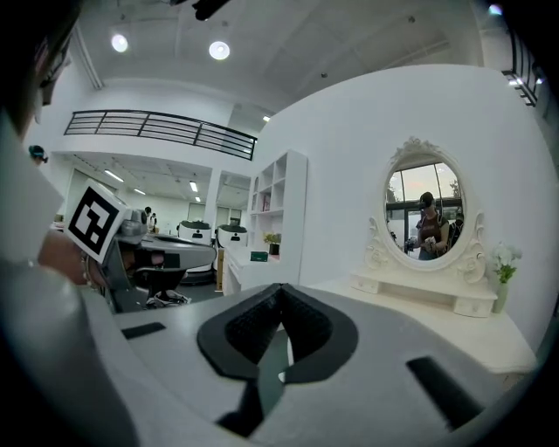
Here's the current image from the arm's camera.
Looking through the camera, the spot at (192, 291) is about 61.7 in away.
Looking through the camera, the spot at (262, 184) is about 73.0 in away.
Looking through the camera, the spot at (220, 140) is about 121.0 in away.
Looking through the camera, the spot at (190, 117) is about 110.4 in away.
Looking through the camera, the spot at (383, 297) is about 19.0 in away.
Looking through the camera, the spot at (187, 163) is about 103.9 in away.
